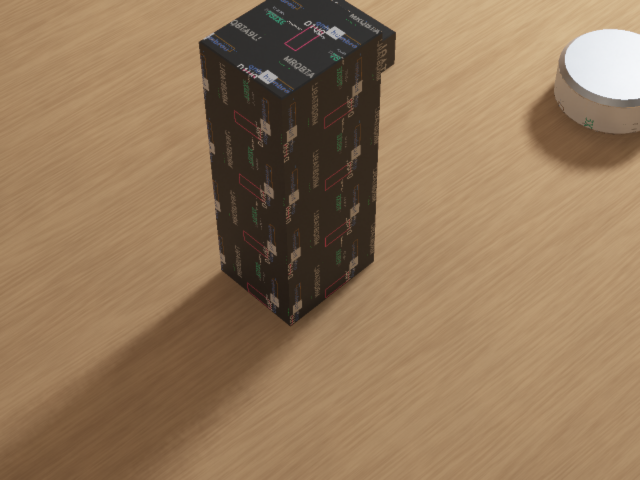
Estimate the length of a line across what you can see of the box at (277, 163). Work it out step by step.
Physical span ~ 10.2 cm
Edges: (211, 163), (377, 163)
Apparent span = 377 - 211 = 166 px
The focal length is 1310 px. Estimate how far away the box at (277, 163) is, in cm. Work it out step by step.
Depth = focal length * physical span / apparent span = 1310 * 10.2 / 166 = 80.5 cm
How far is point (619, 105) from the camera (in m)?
0.938
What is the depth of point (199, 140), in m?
0.963
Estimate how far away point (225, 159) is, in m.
0.785
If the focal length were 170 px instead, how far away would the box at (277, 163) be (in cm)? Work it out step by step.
Depth = focal length * physical span / apparent span = 170 * 10.2 / 166 = 10.4 cm
